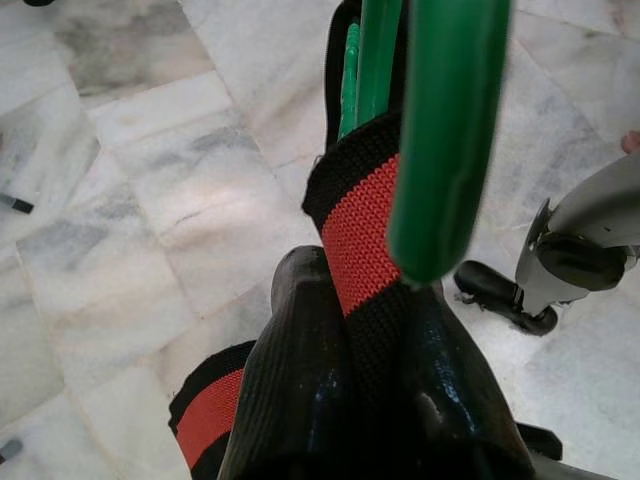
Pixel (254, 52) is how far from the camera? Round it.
93 cm
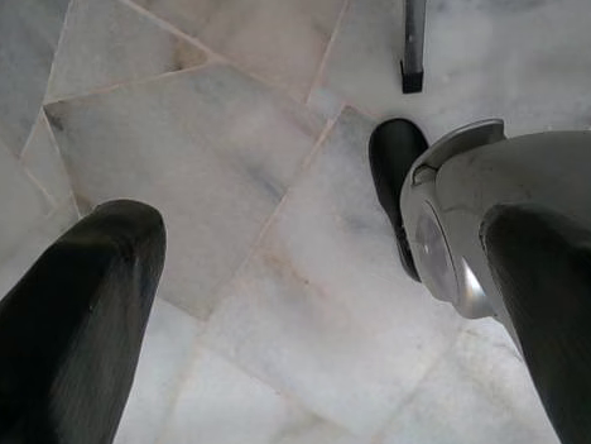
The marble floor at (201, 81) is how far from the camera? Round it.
61 cm
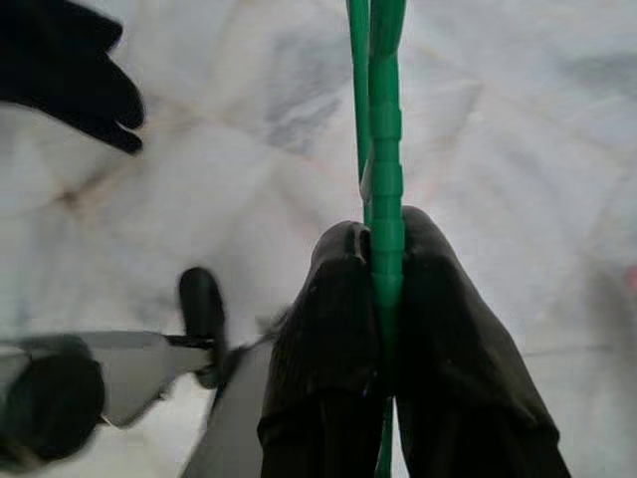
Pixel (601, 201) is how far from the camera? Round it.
67 cm
